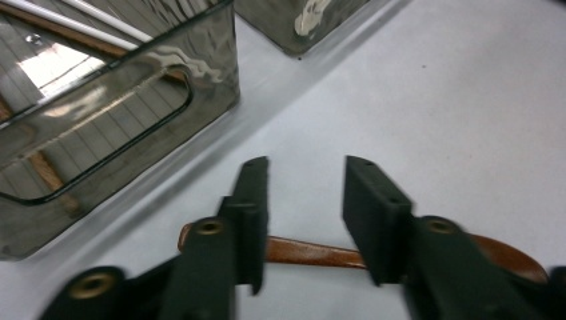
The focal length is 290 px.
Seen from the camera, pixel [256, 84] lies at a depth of 7.6in.
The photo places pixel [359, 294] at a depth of 5.8in.
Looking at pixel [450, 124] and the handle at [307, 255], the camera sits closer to the handle at [307, 255].
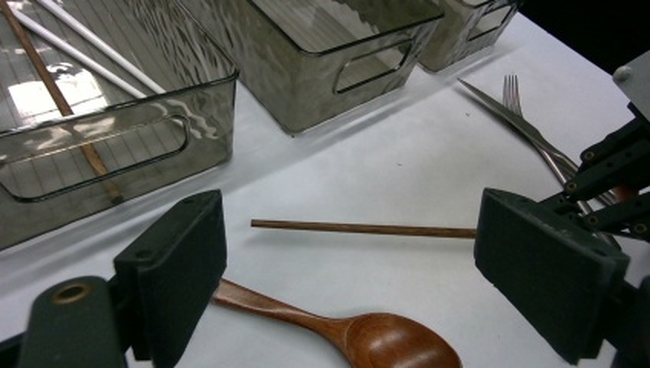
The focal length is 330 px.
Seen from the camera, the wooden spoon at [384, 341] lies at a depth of 7.2in.
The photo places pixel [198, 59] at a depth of 8.6in.
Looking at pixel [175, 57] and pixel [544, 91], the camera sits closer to pixel [175, 57].
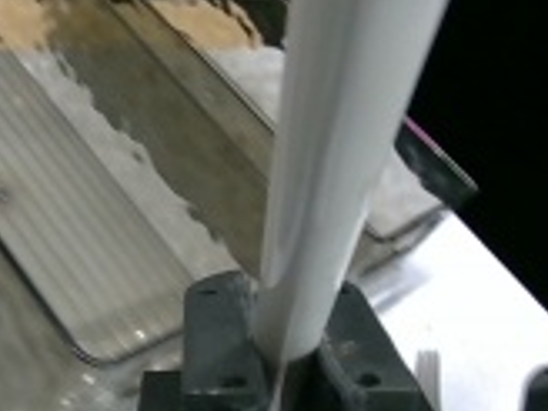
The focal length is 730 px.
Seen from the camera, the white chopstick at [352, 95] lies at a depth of 2.2in.
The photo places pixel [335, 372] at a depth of 3.3in.
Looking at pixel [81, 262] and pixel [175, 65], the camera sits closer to pixel [81, 262].
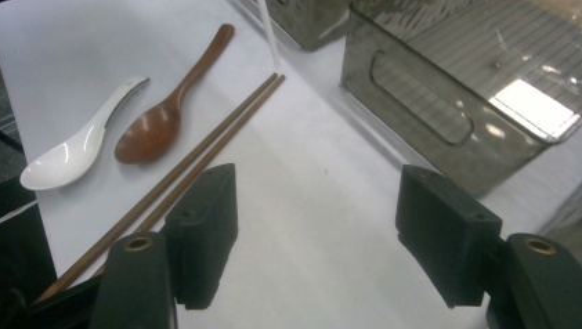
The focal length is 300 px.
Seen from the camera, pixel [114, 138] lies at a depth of 10.0in.
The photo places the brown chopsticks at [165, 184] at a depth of 8.9in.
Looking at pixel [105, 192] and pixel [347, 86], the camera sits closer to pixel [105, 192].
